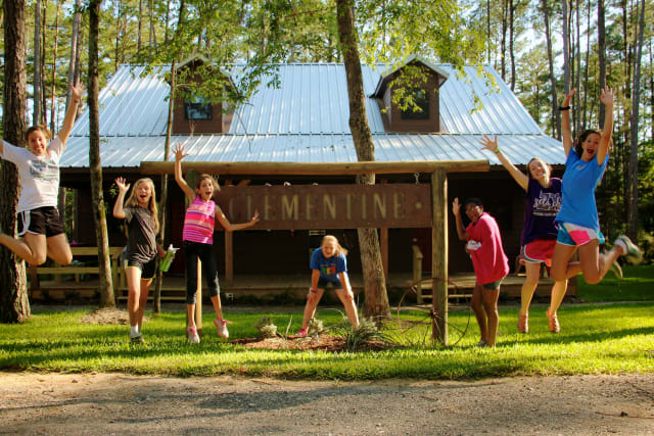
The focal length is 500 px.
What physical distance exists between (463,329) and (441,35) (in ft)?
15.1

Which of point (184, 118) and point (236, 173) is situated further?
point (184, 118)

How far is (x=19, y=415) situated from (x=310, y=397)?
6.38ft

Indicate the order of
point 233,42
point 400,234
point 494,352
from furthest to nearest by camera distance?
1. point 400,234
2. point 233,42
3. point 494,352

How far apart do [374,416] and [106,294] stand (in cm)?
678

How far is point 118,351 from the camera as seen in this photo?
5.06 m

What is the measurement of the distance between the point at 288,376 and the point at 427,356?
138cm

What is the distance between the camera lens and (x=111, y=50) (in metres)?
26.9

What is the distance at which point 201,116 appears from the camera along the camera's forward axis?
1546 centimetres

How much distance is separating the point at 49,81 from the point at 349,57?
25227mm

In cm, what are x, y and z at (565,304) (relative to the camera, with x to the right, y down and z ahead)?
(531, 193, 1118)

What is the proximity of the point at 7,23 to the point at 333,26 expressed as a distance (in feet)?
15.8

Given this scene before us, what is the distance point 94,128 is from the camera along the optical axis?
828 centimetres

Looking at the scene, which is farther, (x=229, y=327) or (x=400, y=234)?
(x=400, y=234)

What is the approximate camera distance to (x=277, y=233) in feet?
47.9

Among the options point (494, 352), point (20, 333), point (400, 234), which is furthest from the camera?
point (400, 234)

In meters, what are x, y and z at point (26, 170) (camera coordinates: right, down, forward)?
(-2.86, -0.46, 4.77)

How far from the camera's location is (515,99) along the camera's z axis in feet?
57.3

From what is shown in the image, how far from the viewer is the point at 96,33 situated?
26.4 ft

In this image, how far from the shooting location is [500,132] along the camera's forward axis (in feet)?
50.1

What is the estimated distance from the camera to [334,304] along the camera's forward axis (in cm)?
1166

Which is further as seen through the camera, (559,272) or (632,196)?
(632,196)

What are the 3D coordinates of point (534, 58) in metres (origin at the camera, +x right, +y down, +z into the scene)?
(13.95, -10.69, 33.72)
